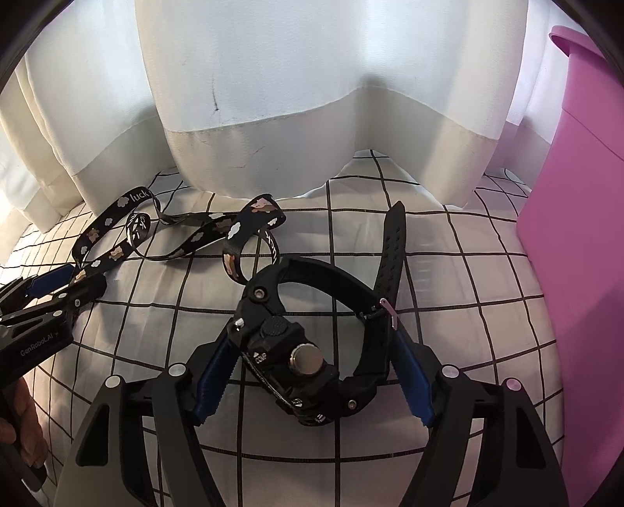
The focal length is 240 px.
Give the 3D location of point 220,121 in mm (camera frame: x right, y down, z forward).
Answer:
(-56, -86, 118)

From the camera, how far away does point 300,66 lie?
10.3cm

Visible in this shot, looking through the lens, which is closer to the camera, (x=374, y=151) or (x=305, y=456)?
(x=305, y=456)

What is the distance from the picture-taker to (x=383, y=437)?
3.52 inches

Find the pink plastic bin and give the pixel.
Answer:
(577,242)

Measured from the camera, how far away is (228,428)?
93mm

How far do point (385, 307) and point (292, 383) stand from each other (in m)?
0.053

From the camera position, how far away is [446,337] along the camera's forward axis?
116 millimetres

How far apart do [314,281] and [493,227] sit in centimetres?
16.4

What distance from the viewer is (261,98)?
0.111 m

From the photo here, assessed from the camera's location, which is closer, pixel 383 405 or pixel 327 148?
pixel 383 405

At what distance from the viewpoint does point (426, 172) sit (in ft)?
0.541

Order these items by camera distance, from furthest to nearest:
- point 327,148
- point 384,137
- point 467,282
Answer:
1. point 384,137
2. point 327,148
3. point 467,282

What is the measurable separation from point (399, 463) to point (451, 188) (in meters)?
0.184

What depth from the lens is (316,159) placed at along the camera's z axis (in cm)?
16.4

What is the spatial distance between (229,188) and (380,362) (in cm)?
15.6

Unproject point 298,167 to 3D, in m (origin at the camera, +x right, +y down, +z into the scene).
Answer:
(-0.011, -0.069, 0.161)

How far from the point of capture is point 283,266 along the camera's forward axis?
0.334ft
